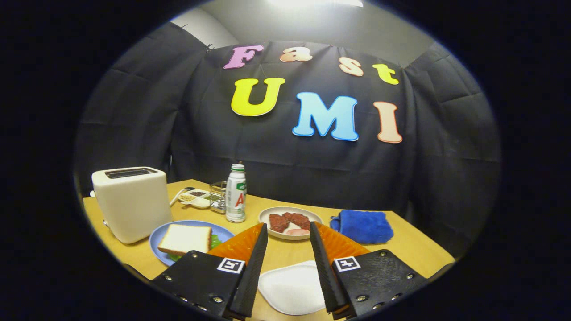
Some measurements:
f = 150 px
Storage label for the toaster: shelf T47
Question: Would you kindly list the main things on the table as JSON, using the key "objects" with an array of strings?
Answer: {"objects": ["white toaster", "blue plate with bread and greens", "white and green bottle", "round plate with dark reddish-brown food", "blue cloth", "white dish"]}

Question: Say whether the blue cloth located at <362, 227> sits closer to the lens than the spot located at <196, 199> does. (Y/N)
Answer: Y

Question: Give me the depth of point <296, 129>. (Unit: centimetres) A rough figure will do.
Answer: Seen from the camera, point <296, 129> lies at a depth of 75 cm.

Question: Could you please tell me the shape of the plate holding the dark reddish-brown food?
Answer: The plate is round.

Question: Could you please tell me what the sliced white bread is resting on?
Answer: A blue plate

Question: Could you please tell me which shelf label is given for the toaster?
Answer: The toaster should go on shelf T47.

